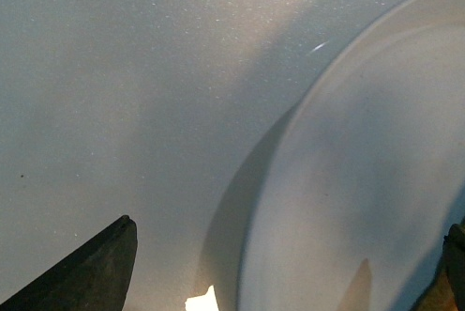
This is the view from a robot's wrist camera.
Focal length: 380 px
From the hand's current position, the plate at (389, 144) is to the right.
